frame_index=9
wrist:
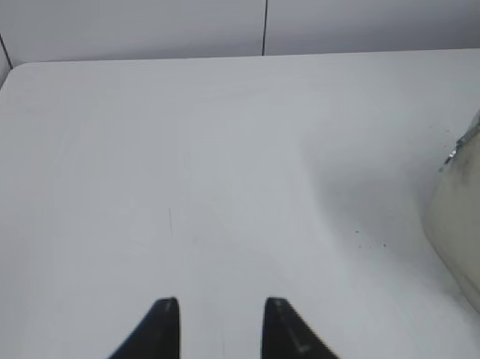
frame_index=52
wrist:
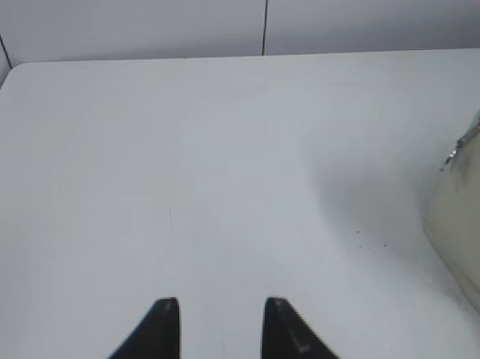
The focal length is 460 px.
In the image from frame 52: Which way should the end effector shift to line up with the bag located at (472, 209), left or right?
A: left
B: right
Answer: B
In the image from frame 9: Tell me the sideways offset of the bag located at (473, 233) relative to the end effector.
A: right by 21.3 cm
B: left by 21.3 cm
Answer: A
